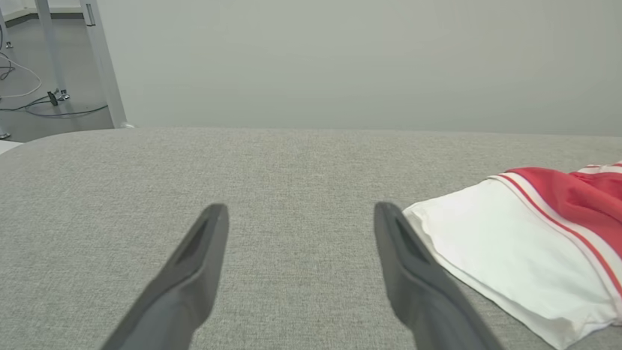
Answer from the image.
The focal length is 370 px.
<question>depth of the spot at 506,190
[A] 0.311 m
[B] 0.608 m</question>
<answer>[A] 0.311 m</answer>
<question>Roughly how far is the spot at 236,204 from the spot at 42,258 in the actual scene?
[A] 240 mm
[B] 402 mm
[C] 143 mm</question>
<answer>[C] 143 mm</answer>
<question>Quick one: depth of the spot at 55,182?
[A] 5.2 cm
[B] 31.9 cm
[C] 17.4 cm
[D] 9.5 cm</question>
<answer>[B] 31.9 cm</answer>
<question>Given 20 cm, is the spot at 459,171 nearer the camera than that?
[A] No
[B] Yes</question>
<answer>[A] No</answer>
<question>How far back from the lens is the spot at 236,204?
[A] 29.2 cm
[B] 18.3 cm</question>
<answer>[A] 29.2 cm</answer>
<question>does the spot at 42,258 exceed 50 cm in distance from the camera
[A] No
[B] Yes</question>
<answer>[A] No</answer>
